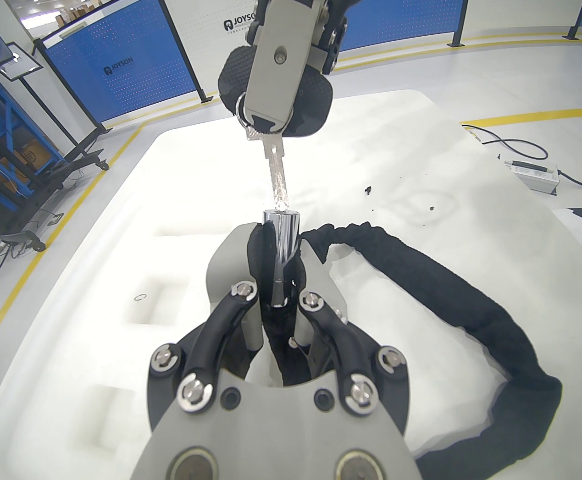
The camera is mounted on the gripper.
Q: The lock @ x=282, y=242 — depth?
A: 11.5 cm
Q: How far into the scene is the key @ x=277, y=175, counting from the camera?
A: 11.4 cm
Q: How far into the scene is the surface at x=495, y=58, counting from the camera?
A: 199.1 cm
